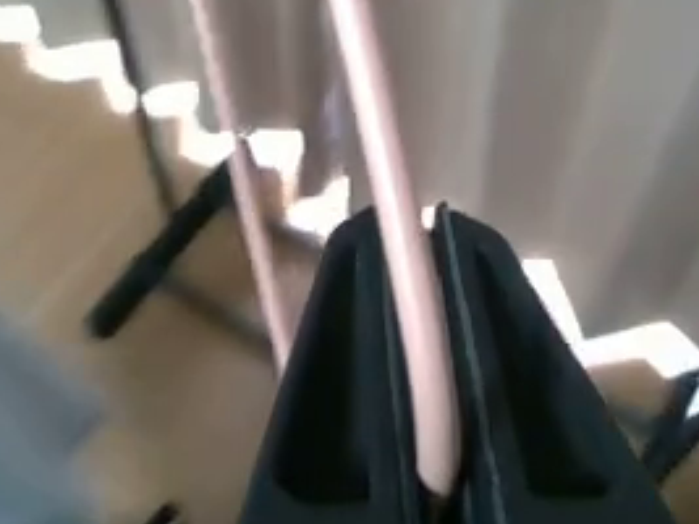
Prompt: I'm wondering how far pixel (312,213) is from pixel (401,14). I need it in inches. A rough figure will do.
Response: 16 inches

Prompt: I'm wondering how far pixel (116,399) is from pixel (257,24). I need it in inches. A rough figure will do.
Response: 21 inches

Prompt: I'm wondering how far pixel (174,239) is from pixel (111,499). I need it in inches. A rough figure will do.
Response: 15 inches

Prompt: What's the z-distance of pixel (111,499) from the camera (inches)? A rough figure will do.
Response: 43 inches

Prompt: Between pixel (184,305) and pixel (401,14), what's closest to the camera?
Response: Pixel (401,14)

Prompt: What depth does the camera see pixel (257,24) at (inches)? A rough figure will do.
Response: 41 inches

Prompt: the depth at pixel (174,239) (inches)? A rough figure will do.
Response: 49 inches

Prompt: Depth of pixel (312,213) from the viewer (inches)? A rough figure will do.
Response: 49 inches

